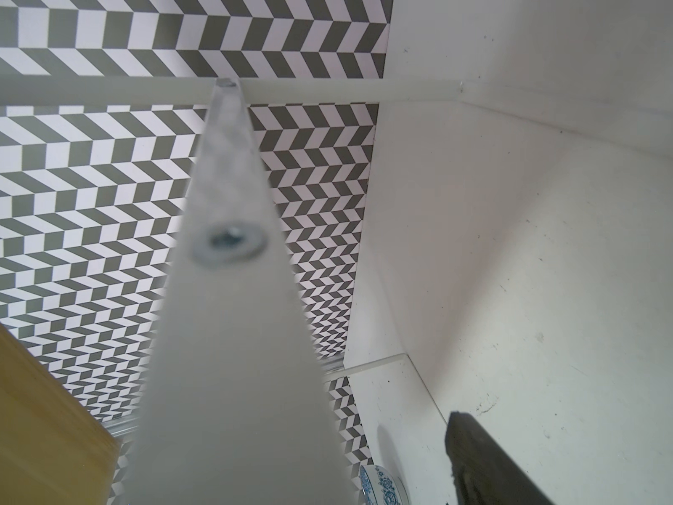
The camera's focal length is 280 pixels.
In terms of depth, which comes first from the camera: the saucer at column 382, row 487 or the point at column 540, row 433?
The point at column 540, row 433.

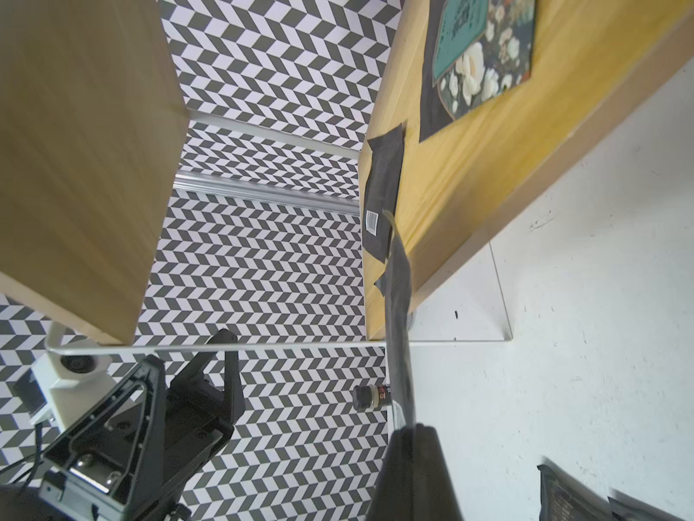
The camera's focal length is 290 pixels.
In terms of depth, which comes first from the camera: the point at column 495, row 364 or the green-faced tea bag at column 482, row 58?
The green-faced tea bag at column 482, row 58.

